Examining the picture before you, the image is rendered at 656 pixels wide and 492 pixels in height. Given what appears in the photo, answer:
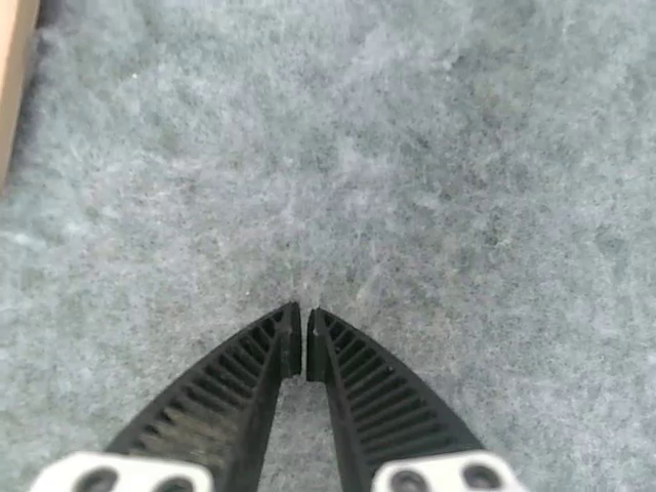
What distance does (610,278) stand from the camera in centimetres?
14.1

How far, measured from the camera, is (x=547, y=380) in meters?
0.139

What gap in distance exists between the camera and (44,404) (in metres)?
0.119

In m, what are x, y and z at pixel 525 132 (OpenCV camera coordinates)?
(0.059, -0.031, 0.136)

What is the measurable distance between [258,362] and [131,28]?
3.55 inches

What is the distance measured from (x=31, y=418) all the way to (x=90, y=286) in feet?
0.121

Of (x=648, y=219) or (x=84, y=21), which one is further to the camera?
(x=648, y=219)

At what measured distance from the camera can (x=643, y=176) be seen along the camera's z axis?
142mm

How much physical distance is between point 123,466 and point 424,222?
0.094 meters

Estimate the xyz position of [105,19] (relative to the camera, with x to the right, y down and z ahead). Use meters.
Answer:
(-0.055, -0.056, 0.119)

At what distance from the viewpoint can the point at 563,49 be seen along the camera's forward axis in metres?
0.137

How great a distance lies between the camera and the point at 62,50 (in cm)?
11.8

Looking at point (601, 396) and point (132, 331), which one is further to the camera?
point (601, 396)

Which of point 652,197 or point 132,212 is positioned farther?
point 652,197

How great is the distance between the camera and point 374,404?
0.298 ft

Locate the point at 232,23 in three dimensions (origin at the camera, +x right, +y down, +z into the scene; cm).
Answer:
(-2.4, -5.8, 12.4)

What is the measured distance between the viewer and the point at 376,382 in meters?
0.099

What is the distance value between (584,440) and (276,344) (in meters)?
0.103

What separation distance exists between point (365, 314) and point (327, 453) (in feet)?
0.129

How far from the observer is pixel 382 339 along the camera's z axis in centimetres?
13.2
